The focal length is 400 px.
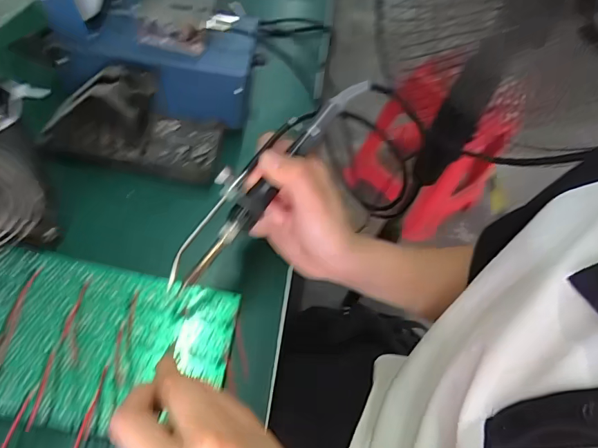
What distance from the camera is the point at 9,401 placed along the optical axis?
209 millimetres

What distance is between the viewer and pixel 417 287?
1.166 ft

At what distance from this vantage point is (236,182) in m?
0.264

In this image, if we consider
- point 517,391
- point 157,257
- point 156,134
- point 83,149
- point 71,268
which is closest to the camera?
point 517,391

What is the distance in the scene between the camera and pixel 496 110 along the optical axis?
0.558 meters

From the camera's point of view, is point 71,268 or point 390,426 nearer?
point 71,268

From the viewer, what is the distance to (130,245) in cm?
40.7

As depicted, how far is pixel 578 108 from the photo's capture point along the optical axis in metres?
0.528

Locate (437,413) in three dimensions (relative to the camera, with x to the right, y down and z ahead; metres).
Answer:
(0.093, 0.131, 0.284)

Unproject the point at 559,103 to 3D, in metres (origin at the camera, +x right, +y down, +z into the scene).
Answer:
(0.314, -0.148, 0.531)

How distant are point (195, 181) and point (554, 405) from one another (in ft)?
0.982

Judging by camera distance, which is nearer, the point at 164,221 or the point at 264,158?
the point at 264,158

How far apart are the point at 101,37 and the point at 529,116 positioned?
0.506 meters

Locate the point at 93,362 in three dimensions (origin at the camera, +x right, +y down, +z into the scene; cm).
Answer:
(-12.9, 8.7, 23.2)

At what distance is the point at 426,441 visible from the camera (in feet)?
0.933

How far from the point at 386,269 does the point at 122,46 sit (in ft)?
1.004

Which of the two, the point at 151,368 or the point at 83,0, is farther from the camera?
the point at 83,0

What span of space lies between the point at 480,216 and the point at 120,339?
1439 mm

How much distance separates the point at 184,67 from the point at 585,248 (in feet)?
1.056

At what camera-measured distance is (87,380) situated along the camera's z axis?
0.740ft

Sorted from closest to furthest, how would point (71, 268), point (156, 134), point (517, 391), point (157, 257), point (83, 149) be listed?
point (517, 391) < point (71, 268) < point (83, 149) < point (156, 134) < point (157, 257)

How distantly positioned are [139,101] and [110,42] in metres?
0.081

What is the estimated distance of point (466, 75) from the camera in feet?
1.772
